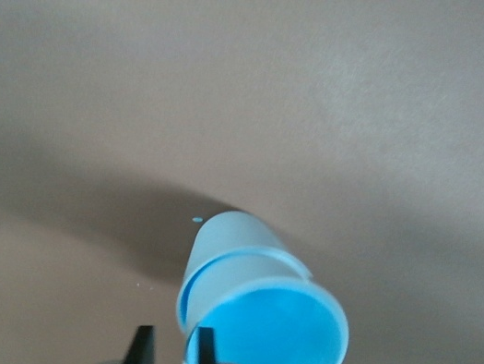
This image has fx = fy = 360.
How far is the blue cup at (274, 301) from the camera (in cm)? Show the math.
Real size ~ 8.0 cm
Endpoints: (177, 303), (334, 300)
Size in the image = sqrt((334 - 177)**2 + (303 - 300)**2) = 157 px
Depth = focal length * real size / size in the image = 360 * 8.0 / 157 = 18.3 cm
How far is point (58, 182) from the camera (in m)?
0.252
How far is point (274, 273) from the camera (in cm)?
16.3
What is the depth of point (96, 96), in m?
0.229
